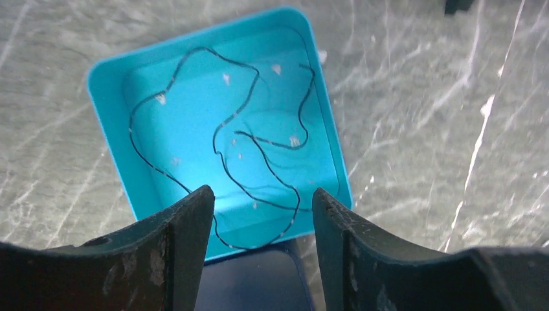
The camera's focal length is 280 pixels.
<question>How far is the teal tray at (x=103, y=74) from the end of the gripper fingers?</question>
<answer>I'd put it at 0.180 m.</answer>
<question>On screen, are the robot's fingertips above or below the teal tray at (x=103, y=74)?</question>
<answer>The robot's fingertips appear below the teal tray at (x=103, y=74) in the picture.</answer>
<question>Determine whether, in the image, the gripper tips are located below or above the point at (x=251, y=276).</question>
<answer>The gripper tips appear above the point at (x=251, y=276) in the image.</answer>
